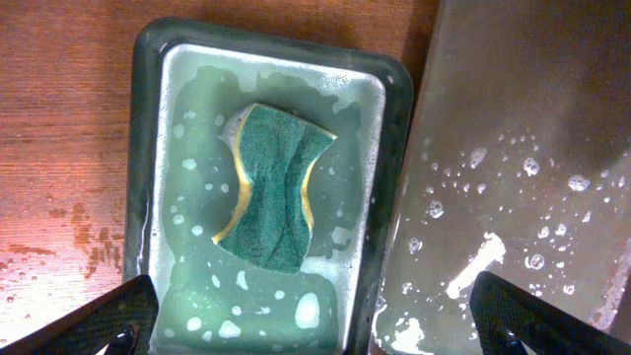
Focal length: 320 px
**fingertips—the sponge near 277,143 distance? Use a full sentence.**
From the fingertips, the distance to the sponge near 277,143 comes to 152 mm.

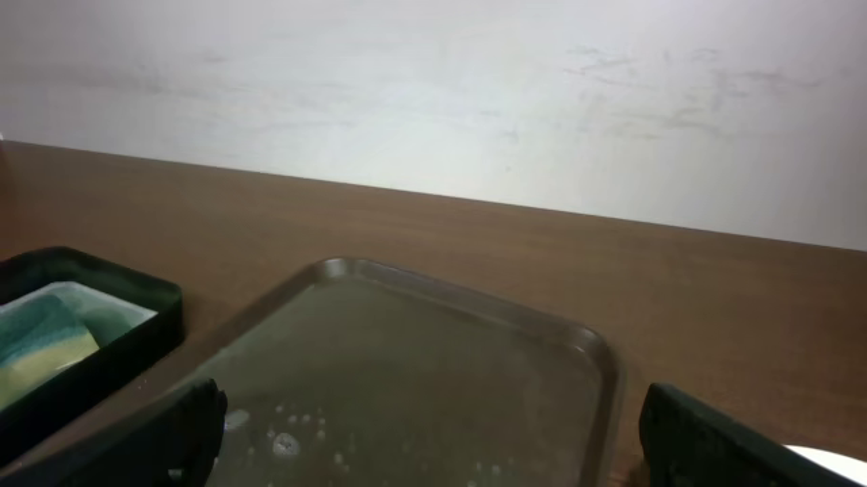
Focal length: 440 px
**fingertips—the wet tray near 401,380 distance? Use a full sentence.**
From the fingertips, the distance to the wet tray near 401,380 comes to 245 mm.

